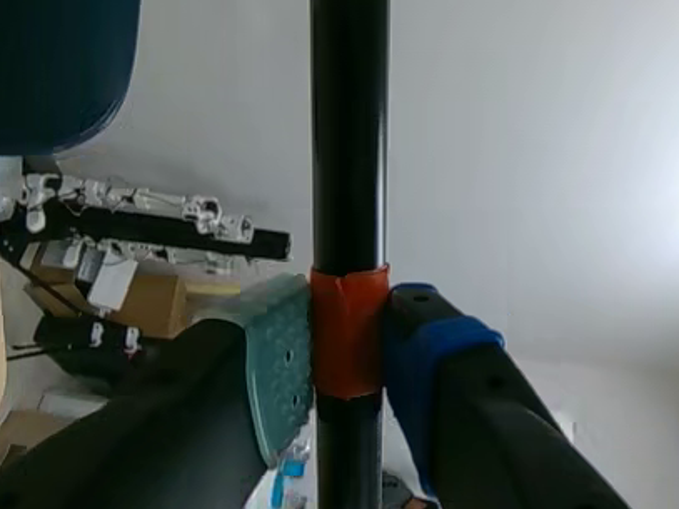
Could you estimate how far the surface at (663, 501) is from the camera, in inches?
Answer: 87.9 inches
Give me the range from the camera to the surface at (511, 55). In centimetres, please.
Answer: 129.3 centimetres
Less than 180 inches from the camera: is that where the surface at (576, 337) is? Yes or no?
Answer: yes
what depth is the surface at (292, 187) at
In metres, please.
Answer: 1.817 metres
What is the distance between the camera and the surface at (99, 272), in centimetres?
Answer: 202.0 centimetres
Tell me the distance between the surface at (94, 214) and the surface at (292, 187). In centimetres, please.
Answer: 55.8 centimetres
